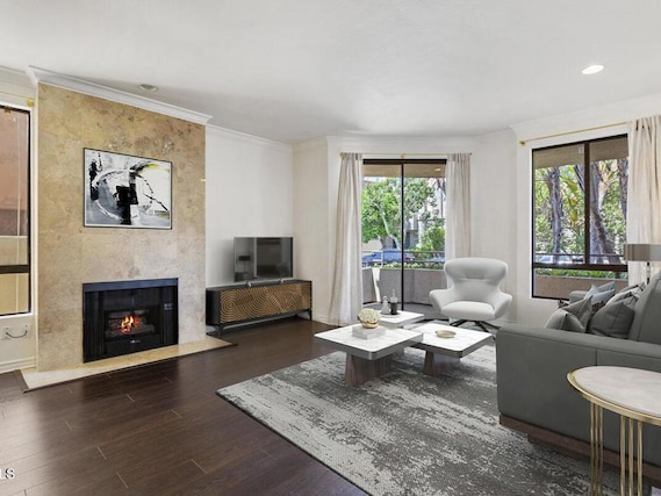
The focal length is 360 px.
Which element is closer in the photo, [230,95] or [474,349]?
[474,349]

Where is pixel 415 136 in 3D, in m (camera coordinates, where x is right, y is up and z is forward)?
(1.30, 1.70, 5.50)

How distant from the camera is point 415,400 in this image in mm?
2795

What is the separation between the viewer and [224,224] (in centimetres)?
523

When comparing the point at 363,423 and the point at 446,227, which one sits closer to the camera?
the point at 363,423

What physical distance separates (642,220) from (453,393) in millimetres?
2977

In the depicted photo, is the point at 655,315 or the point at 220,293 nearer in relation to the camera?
the point at 655,315

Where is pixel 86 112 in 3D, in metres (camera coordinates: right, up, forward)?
(-2.45, 1.37, 3.67)

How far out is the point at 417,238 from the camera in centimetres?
577

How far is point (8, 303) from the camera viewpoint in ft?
11.9

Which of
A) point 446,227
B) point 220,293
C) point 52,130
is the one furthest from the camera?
point 446,227

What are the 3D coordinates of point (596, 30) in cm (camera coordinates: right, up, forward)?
(198, 161, 265)

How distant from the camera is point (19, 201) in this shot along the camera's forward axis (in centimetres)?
366

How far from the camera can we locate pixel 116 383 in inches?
125

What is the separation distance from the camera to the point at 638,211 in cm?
393

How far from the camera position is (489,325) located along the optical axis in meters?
5.06

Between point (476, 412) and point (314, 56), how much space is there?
10.1 ft

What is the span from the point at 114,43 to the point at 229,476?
3193 mm

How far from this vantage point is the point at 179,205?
14.5ft

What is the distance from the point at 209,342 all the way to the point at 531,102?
4.75 meters

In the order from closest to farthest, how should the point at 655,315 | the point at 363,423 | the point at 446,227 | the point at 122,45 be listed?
the point at 655,315
the point at 363,423
the point at 122,45
the point at 446,227

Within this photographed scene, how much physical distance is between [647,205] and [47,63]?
6.06 meters

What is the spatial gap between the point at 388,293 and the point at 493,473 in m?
4.04
